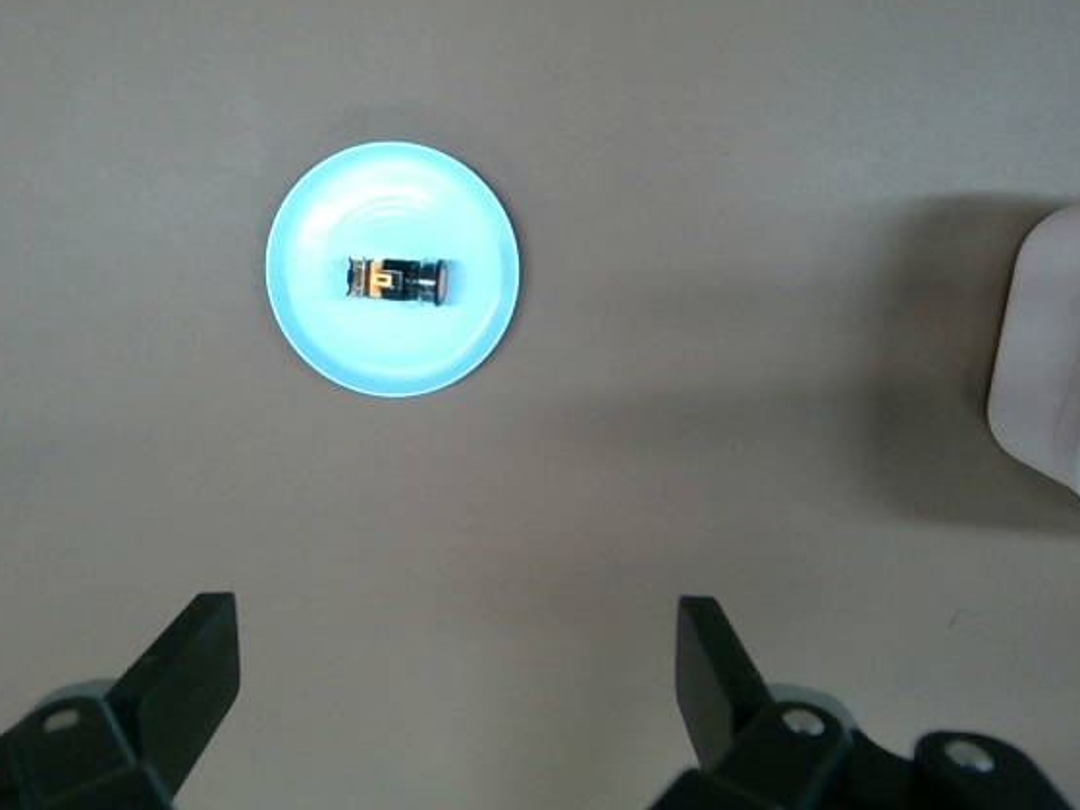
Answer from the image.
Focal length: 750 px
sensor-to-blue plate distance: 56.6 centimetres
the blue plate measured width: 18.3 centimetres
